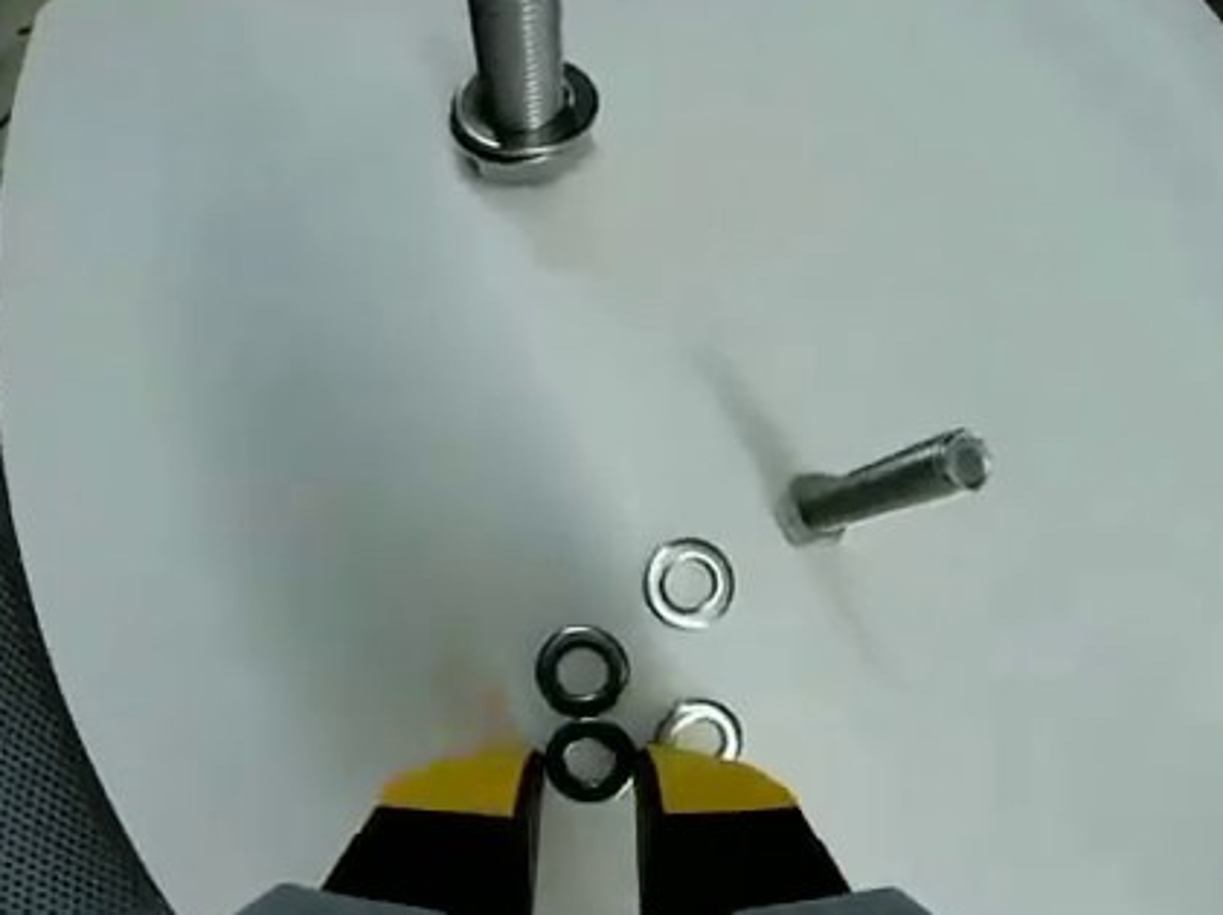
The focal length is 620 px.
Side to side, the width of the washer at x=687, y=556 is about 19 mm.
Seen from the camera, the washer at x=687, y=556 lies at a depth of 128 mm.
